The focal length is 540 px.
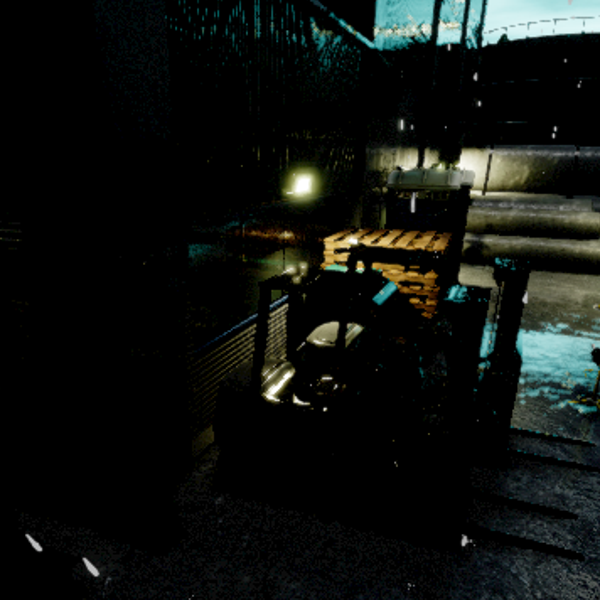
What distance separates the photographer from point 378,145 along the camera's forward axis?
13.4m

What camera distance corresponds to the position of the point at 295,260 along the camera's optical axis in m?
9.38

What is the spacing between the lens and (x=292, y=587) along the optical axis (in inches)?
161

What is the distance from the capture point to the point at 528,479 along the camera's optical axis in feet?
19.0

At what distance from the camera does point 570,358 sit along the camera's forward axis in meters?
9.70

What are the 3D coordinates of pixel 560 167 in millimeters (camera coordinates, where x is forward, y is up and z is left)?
(22207, 4870, -10050)

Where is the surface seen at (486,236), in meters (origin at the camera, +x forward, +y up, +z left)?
(18.19, 1.88, -6.02)

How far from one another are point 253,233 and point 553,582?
216 inches

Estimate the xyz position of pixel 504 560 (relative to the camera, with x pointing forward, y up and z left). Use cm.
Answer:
(449, -231, -181)

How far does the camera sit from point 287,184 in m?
8.14

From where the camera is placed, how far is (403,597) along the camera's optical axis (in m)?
4.02

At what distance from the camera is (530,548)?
4.56 metres

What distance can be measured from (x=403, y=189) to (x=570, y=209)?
10.1m

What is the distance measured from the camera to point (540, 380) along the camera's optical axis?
8645 millimetres
